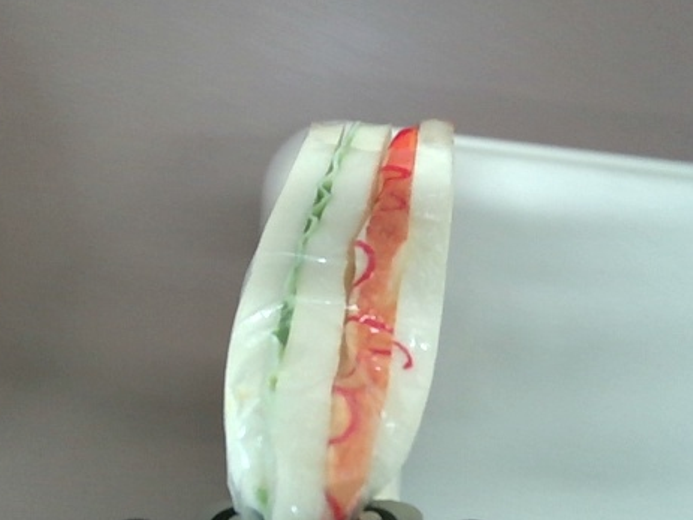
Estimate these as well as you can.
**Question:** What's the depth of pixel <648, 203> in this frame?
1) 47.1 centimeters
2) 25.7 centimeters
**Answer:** 2

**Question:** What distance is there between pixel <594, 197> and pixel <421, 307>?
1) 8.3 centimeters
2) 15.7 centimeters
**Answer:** 2

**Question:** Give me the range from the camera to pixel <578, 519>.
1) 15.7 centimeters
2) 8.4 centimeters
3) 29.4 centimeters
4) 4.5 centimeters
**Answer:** 3

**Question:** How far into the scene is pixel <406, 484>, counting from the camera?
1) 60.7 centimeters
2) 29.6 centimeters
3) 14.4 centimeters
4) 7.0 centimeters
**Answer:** 2

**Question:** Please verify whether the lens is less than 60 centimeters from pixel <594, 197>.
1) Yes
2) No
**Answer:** 1

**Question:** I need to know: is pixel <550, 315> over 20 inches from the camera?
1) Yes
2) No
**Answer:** 2

